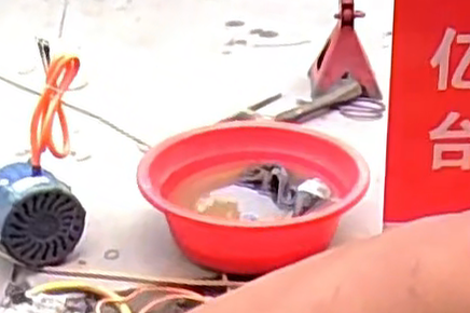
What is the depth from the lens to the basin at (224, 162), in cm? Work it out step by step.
Edge pixels: (136, 180), (370, 180)
Real size across the view ~ 39.6 cm
Size in pixels = 370 - 136 = 234 px
Focal length ~ 780 px
Distance from the camera = focal length * real size / size in pixels = 780 * 39.6 / 234 = 132.0 cm
